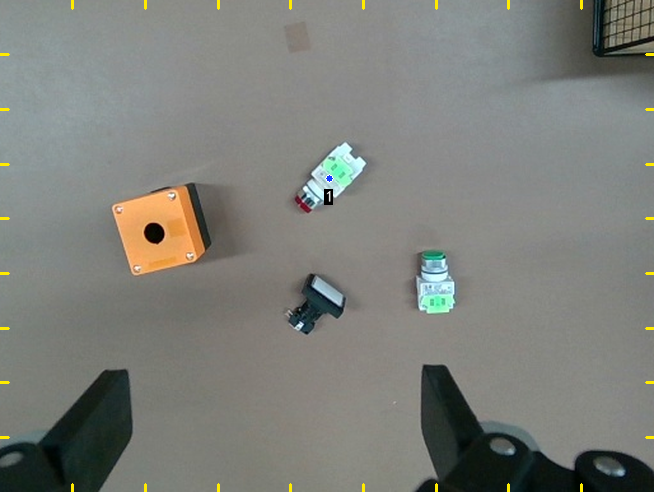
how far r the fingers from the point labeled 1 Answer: roughly 364 millimeters
